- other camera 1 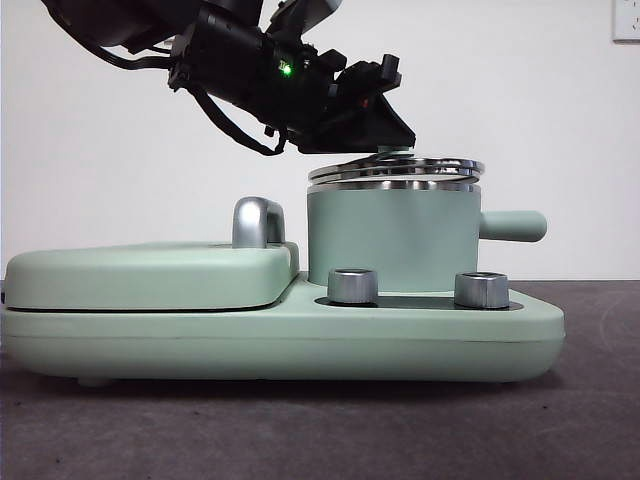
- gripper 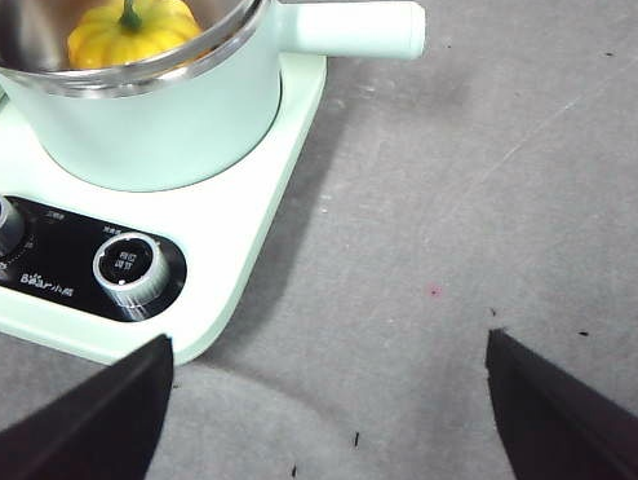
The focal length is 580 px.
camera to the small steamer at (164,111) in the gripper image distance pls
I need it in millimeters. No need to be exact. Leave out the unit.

283

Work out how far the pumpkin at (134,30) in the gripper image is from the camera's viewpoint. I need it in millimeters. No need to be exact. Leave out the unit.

326

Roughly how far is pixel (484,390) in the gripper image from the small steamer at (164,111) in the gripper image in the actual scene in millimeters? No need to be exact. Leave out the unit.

230

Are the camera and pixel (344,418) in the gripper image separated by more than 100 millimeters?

Yep.

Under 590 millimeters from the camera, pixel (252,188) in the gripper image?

Yep.

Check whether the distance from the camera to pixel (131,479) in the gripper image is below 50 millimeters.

Nope.

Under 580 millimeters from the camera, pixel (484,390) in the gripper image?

Yep.

